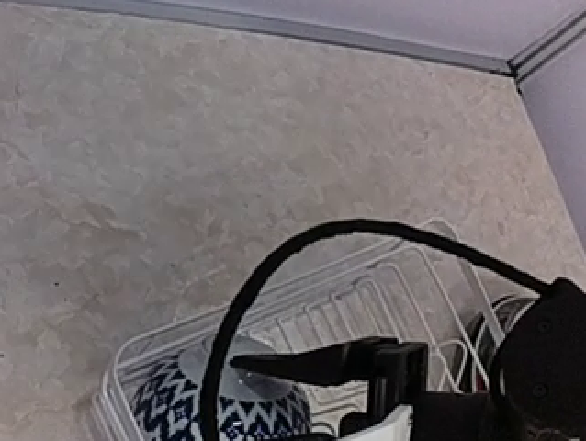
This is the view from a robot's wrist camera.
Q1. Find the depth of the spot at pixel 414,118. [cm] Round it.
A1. about 74 centimetres

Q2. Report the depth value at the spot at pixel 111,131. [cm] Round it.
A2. about 51 centimetres

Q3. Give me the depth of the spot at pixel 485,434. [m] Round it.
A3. about 0.27 metres

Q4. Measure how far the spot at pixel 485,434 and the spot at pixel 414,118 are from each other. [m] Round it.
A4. about 0.52 metres

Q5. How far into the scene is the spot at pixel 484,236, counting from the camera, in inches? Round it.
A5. about 29 inches

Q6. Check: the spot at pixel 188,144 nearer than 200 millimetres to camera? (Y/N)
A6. N

